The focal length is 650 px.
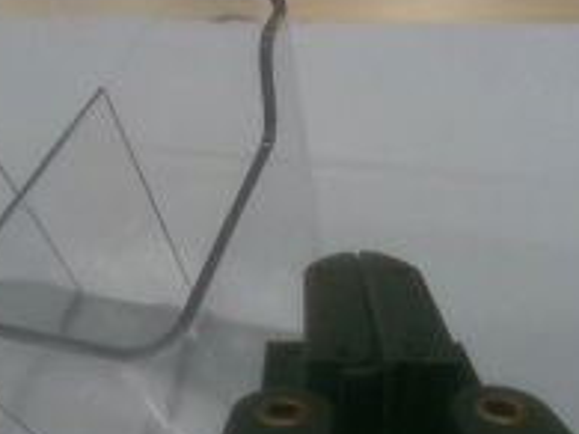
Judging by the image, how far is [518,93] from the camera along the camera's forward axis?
0.785ft

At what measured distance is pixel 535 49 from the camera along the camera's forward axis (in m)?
0.255

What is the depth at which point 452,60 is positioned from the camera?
258 millimetres

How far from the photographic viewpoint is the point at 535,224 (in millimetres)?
196

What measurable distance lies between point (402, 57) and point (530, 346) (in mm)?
139

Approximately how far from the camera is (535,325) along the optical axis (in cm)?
17.2

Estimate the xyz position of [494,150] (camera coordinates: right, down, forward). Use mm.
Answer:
(70, -23, 221)

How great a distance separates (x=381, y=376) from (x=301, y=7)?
0.302 m

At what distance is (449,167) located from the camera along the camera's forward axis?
21.9 cm

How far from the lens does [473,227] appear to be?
199 millimetres

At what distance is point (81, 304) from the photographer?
0.666 feet

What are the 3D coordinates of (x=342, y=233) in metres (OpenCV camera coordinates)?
(0.017, 0.005, 0.205)

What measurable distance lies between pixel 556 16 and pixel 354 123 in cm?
13.1

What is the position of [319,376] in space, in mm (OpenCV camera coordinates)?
(3, 18, 72)

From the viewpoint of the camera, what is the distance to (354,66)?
10.48 inches
